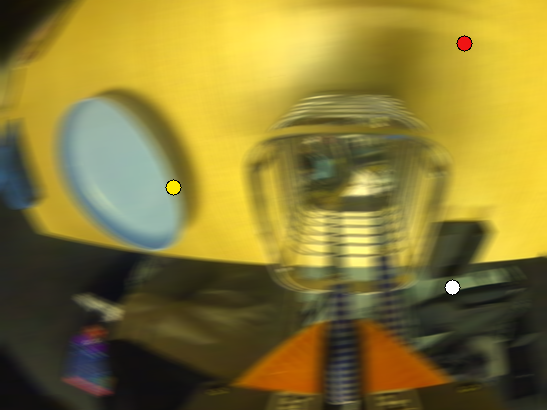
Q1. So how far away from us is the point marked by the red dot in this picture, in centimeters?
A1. Roughly 12.0 cm

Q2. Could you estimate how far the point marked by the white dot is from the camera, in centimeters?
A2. Roughly 91.2 cm

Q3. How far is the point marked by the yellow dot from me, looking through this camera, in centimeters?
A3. Roughly 23.1 cm

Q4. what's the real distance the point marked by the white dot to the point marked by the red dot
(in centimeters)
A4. Roughly 117.9 cm

